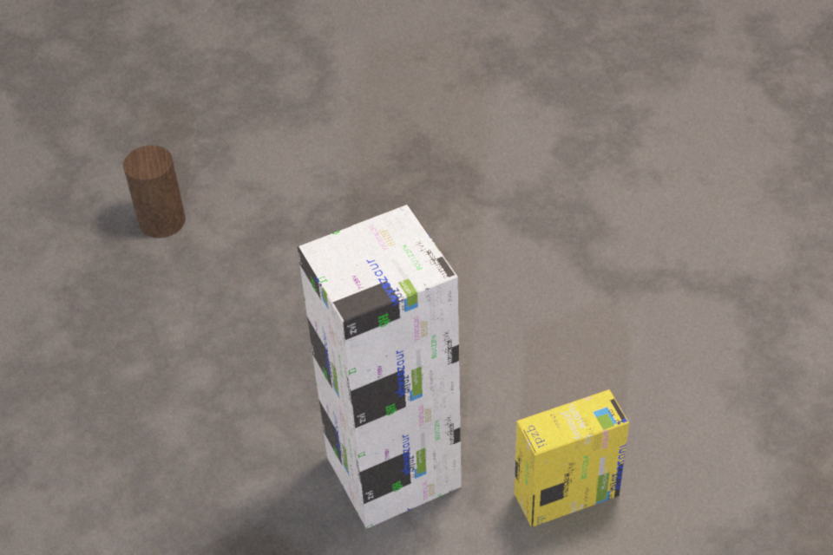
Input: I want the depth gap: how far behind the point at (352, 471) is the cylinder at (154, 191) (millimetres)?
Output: 176
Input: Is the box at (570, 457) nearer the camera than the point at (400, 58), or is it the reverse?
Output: box at (570, 457)
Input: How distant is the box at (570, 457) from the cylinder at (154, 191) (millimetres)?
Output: 406
